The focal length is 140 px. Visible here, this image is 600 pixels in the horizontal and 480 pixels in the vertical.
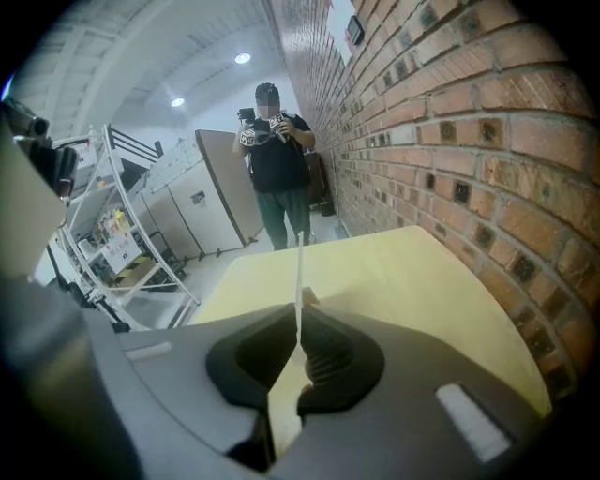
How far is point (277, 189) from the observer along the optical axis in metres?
1.085

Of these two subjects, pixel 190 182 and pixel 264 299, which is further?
pixel 190 182

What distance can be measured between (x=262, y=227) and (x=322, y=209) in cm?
115.7

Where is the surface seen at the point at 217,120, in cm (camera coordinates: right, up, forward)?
(-302.0, 414.8, 381.6)

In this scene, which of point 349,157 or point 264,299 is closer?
point 264,299

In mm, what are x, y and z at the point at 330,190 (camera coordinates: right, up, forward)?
(486, 737, 2245)

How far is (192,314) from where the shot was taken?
1.202 meters

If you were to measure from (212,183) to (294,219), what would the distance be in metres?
1.290

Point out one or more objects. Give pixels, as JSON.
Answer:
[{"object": "card", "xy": [300, 272]}]

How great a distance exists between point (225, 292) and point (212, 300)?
41 mm

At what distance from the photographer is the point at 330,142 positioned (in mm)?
1301

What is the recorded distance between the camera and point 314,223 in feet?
7.419

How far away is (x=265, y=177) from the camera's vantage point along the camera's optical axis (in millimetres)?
1043

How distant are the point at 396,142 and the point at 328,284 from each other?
476mm

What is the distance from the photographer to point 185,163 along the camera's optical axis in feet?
4.883

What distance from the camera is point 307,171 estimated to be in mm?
1132

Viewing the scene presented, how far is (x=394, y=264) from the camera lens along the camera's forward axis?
0.894ft

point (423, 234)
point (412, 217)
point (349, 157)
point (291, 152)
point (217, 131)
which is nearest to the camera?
point (423, 234)
